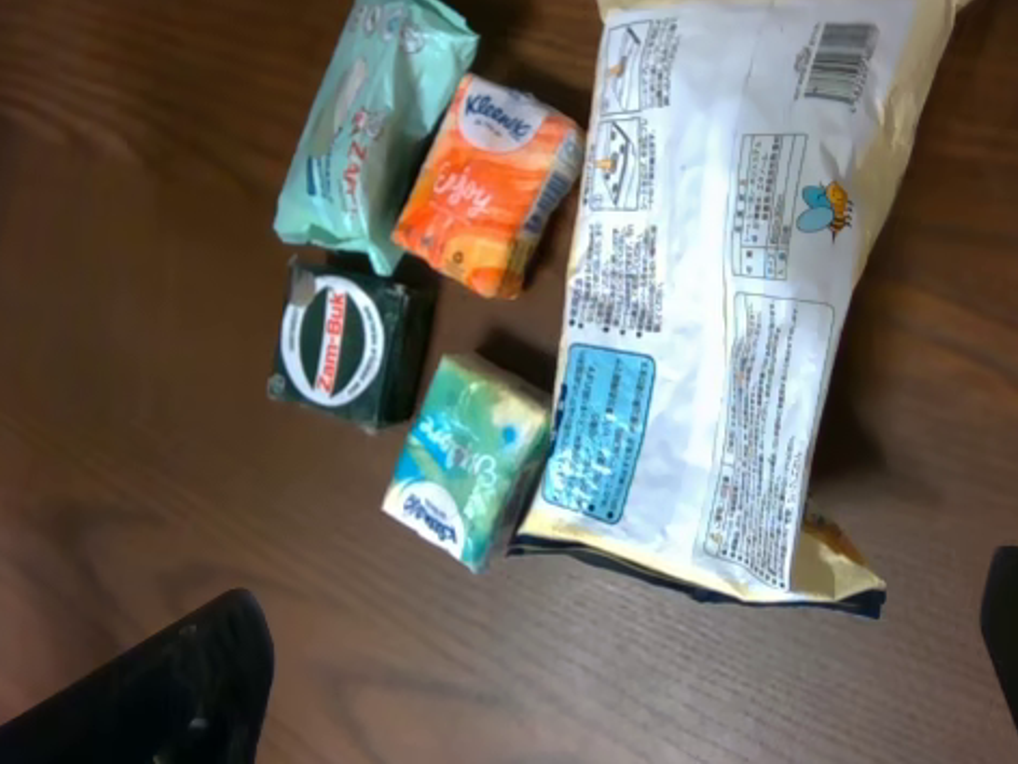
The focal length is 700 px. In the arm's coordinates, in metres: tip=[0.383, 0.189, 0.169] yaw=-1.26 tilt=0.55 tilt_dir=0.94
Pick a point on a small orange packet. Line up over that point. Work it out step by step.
Small orange packet: pixel (503, 167)
Where the gripper would land: (746, 492)
Gap right in the image: about -0.093 m
Gap up in the image: about 0.113 m
Image right, in the arm's axes = (cos(yaw), sin(yaw)) = (cos(-1.26), sin(-1.26)) = (0.306, -0.952)
Image up, in the arm's axes = (-sin(yaw), cos(yaw)) = (0.952, 0.306)
Move = gap right * image right + gap up * image up = -0.093 * (0.306, -0.952) + 0.113 * (0.952, 0.306) = (0.079, 0.123) m
Target = tip + move = (0.383, 0.189) + (0.079, 0.123) = (0.462, 0.312) m
Length of the move = sqrt(0.079^2 + 0.123^2) = 0.146 m
Lined up already (within 0.02 m)? 0.146 >= 0.02, so no
